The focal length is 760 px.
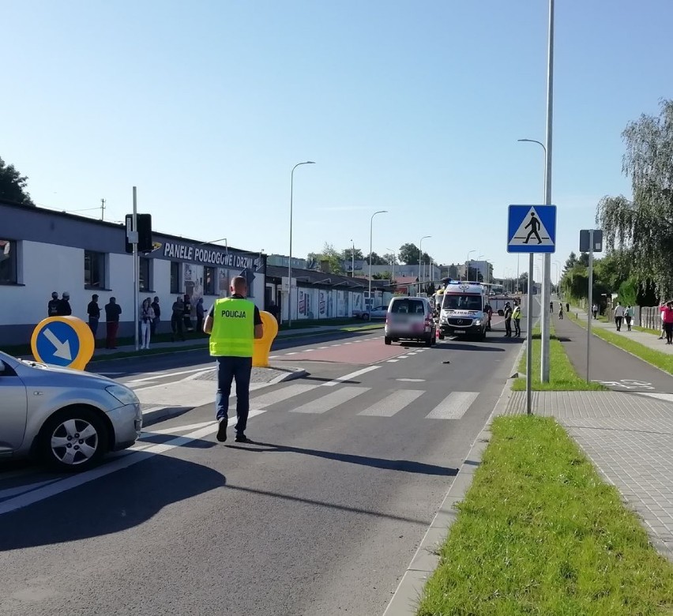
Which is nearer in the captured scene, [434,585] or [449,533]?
[434,585]

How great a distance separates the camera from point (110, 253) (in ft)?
106

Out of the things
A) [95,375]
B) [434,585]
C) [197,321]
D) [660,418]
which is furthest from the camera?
[197,321]

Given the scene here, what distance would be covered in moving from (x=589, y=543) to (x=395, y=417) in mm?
6594

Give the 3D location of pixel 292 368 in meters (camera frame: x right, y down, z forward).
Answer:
(-1.05, 1.44, 18.09)

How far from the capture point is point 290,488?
271 inches

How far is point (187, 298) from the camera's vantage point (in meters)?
34.6

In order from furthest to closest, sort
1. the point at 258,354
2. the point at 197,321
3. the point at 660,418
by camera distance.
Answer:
the point at 197,321 → the point at 258,354 → the point at 660,418

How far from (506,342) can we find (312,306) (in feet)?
102

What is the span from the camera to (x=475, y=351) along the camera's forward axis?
27812 millimetres

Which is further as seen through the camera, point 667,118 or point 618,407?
point 667,118

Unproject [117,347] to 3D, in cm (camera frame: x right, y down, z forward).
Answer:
(-752, 137, 2603)

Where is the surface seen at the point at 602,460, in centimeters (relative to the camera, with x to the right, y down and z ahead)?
(269, 154, 766)

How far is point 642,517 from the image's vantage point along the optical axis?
559 cm

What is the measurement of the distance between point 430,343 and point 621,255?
59.8 ft

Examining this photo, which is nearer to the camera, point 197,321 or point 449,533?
point 449,533

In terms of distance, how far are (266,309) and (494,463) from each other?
3685 centimetres

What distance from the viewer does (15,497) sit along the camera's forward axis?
6.46 m

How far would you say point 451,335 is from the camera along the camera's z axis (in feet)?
130

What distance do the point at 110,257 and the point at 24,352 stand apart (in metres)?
9.83

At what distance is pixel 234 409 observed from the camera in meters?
11.7

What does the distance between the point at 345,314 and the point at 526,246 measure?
65.4 metres

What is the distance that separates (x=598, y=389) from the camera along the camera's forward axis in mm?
14188
